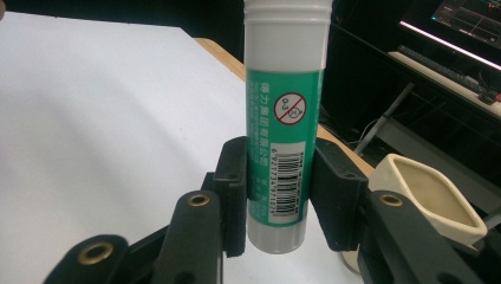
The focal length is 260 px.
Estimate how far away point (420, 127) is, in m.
1.786
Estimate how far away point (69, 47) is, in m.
0.384
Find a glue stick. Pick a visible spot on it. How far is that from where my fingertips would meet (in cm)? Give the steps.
Where the fingertips would meet: at (271, 156), depth ≈ 11.2 cm
Glue stick: at (287, 24), depth ≈ 6.8 cm
Forward = object depth − fingertip depth = 6.8 − 11.2 = -4.4 cm
Right of the fingertips ≈ 0.1 cm
Down from the fingertips ≈ -3.8 cm
Distance = √(forward² + right² + down²) = √((-4.4)² + 0.1² + (-3.8)²) = 5.8 cm
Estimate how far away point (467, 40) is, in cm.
123.5
